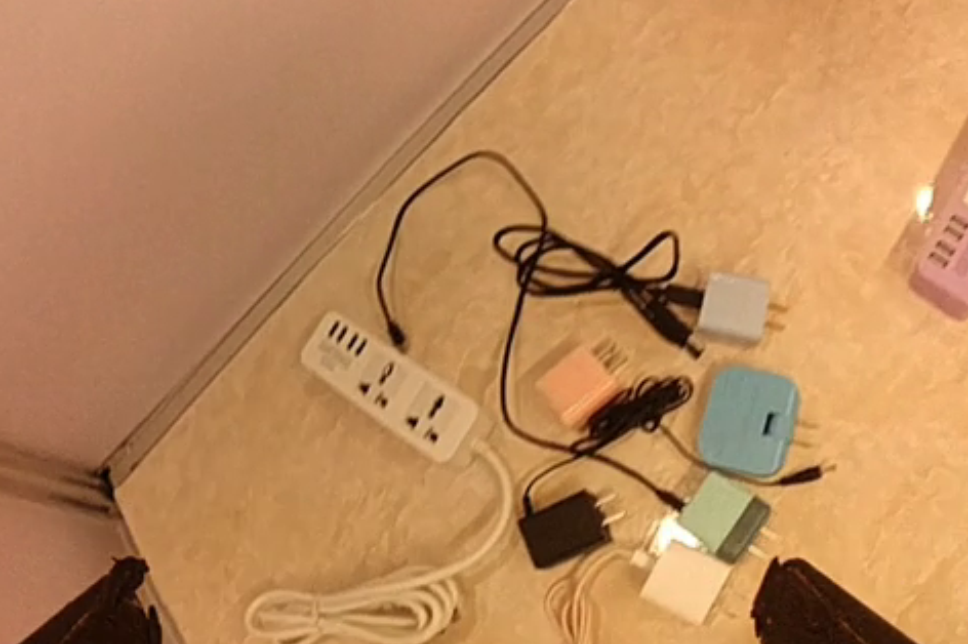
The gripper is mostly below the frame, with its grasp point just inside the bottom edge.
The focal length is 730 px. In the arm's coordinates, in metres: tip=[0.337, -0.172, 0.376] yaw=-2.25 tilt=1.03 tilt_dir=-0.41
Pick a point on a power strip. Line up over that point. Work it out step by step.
Power strip: pixel (415, 405)
Going straight down, the gripper lands at: (694, 612)
Gap right in the image ≈ -0.173 m
Gap up in the image ≈ 0.157 m
Image right, in the arm's axes = (cos(yaw), sin(yaw)) = (cos(-2.25), sin(-2.25)) = (-0.628, -0.778)
Image up, in the arm's axes = (-sin(yaw), cos(yaw)) = (0.778, -0.628)
Move = gap right · image right + gap up · image up = -0.173 · (-0.628, -0.778) + 0.157 · (0.778, -0.628) = (0.231, 0.036) m
Goal = tip + move = (0.337, -0.172) + (0.231, 0.036) = (0.568, -0.136) m
Distance to move = √(0.231² + 0.036²) = 0.234 m
Lined up before moving (within 0.02 m)? 0.234 ≥ 0.02, so no
